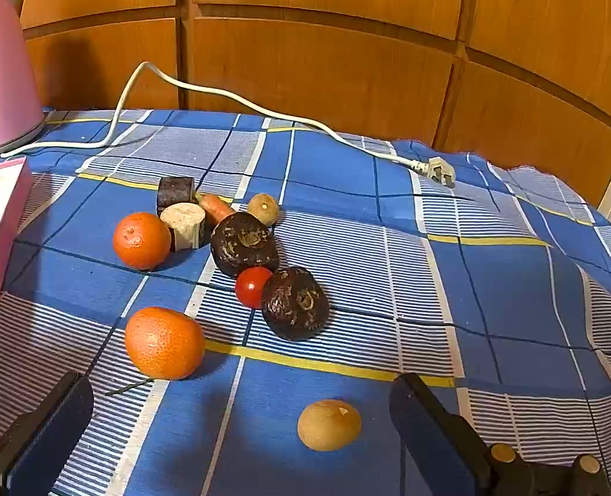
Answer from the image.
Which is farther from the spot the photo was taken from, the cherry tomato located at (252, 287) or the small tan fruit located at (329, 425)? The cherry tomato.
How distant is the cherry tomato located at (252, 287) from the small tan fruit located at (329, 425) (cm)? ~9.8 centimetres.
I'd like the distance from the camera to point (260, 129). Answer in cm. ~43.6 centimetres.
